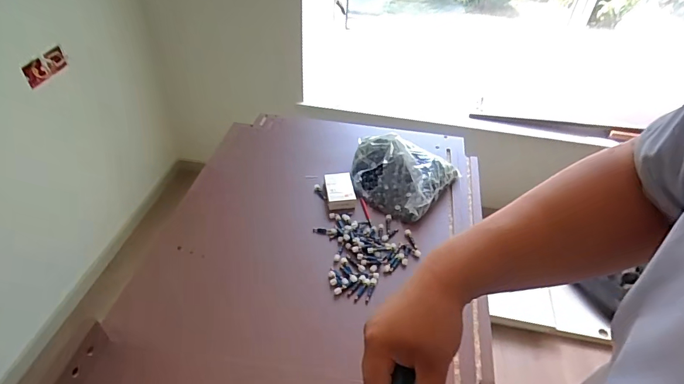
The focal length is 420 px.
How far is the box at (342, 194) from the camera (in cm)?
84.6
